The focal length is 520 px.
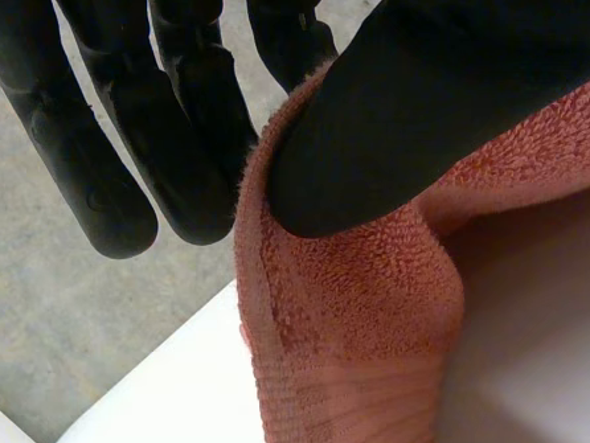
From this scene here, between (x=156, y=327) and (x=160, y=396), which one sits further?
(x=156, y=327)

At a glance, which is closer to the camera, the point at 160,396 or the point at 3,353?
the point at 160,396

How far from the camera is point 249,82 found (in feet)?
2.088

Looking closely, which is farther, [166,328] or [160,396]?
[166,328]

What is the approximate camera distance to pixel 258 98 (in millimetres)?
641

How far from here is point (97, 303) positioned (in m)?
0.609

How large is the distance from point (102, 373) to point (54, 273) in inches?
5.39

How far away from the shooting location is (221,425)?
341 millimetres

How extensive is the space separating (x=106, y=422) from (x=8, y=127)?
0.345 m

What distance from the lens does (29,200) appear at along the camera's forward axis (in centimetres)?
58.2

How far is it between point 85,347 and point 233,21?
43.1cm

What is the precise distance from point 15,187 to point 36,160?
39 mm

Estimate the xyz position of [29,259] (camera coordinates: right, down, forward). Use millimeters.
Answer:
(-311, 45, 586)

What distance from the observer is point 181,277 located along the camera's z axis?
2.074 ft

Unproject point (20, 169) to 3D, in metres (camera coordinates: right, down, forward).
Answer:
(-0.314, -0.059, 0.577)

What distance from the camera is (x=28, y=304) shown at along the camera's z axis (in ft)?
1.932

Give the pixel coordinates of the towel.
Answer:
(352,365)

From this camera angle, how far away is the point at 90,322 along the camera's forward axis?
608mm
